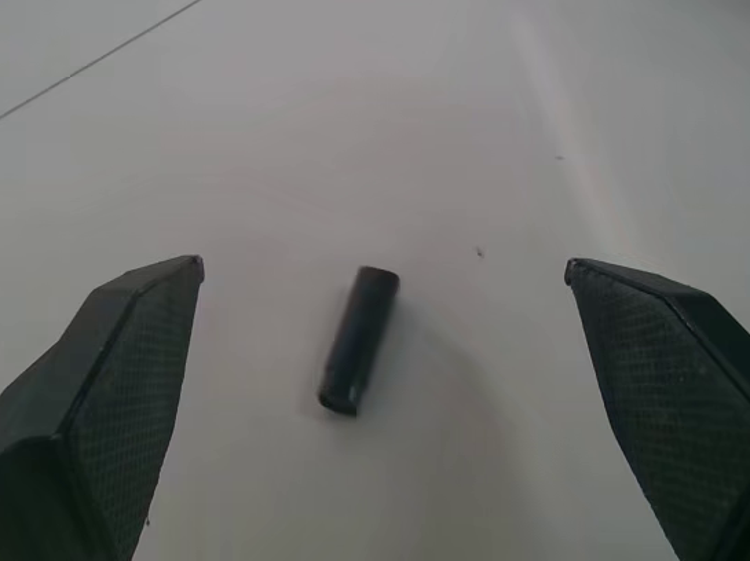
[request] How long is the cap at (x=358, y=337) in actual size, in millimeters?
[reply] 33 mm.
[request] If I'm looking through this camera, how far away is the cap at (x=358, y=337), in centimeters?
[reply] 11.6 cm.
